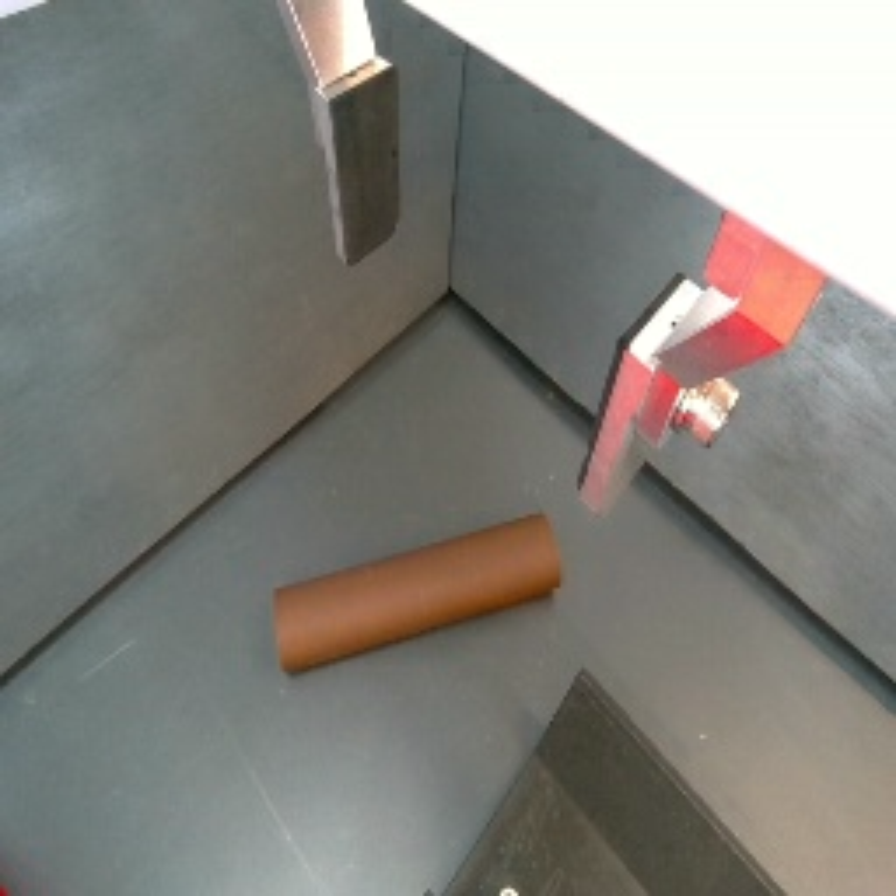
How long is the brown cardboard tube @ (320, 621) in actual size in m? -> 0.148
